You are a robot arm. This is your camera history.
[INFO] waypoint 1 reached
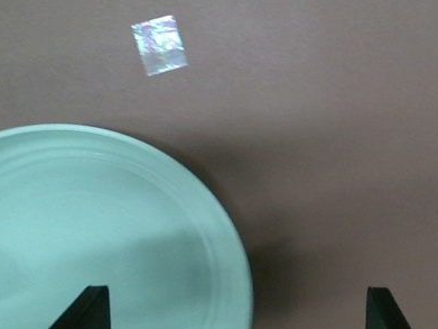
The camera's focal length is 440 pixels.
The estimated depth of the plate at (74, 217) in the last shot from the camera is 26 centimeters.
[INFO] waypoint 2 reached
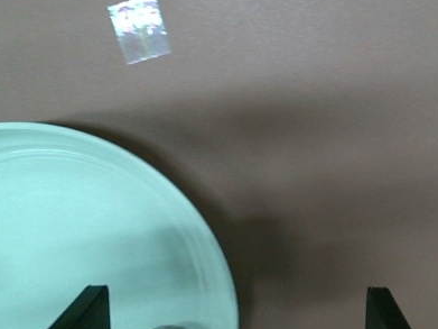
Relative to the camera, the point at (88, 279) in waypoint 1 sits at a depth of 26 centimeters.
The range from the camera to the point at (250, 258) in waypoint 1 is 27 centimeters.
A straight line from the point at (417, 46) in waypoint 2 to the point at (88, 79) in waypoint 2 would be 17 centimeters long.
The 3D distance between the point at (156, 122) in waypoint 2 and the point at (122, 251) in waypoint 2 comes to 7 centimeters.
